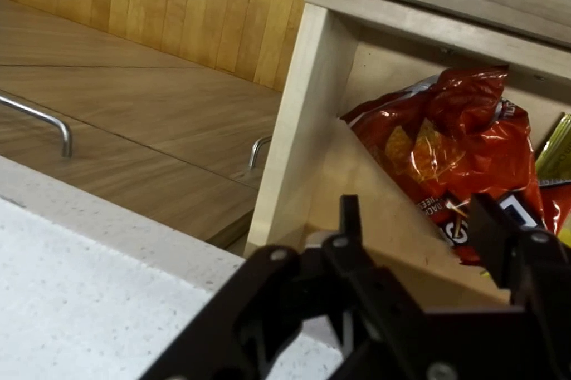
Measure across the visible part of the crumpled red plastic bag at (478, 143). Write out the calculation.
Actual size ≈ 8.3 cm
Opposite edges: (403, 191), (527, 114)
Size in pixels = √((527 − 403)² + (191 − 114)²) = 146 px
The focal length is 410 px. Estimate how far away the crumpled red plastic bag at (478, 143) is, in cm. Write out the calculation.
Depth = focal length × actual size / size in pixels = 410 × 8.3 / 146 = 23.3 cm
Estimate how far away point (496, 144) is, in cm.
22.8
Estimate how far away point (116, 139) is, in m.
0.408
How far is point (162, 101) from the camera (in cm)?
59.7
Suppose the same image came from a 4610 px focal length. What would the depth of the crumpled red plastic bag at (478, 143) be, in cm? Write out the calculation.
Depth = focal length × actual size / size in pixels = 4610 × 8.3 / 146 = 262.1 cm
